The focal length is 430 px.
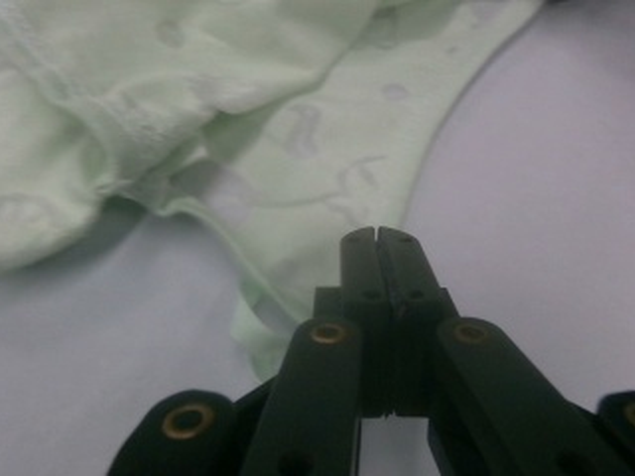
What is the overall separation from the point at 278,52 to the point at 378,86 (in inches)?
1.29

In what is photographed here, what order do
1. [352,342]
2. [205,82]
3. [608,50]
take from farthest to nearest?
[608,50], [205,82], [352,342]

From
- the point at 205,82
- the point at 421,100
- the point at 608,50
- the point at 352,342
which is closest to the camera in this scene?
the point at 352,342

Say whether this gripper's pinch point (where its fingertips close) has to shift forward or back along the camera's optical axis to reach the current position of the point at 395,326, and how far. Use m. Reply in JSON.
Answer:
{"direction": "back", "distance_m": 0.036}

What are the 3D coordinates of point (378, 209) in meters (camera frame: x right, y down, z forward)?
(0.015, -0.007, 0.106)

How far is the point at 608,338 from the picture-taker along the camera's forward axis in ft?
0.372

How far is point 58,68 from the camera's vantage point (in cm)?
10.1

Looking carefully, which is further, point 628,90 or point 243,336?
point 628,90

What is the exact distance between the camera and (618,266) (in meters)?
0.123

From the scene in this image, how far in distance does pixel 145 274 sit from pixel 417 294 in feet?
0.186

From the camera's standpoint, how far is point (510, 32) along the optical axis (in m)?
0.155

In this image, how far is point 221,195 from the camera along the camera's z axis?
0.340 feet

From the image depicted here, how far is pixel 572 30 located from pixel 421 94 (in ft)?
0.255

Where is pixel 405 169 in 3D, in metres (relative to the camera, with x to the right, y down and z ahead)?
(0.024, -0.018, 0.115)

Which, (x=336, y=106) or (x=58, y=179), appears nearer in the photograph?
(x=58, y=179)

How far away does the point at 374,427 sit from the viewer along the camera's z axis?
0.271 ft

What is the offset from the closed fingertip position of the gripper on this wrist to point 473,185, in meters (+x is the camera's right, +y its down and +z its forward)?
(0.030, -0.023, 0.008)

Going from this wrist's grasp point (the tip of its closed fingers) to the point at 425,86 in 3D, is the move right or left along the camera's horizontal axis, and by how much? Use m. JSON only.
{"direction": "right", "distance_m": 0.021}

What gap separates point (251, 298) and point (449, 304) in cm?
4.1

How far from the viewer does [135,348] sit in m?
0.105

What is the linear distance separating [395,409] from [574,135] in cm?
11.5

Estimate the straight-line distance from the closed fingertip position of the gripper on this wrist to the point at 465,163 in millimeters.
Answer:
40

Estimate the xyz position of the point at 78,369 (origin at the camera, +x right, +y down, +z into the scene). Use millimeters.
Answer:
(-55, 31, 101)

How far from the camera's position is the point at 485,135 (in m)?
0.127

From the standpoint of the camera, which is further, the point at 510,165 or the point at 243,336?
the point at 510,165

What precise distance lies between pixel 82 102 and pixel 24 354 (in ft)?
0.195

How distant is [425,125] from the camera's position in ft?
0.418
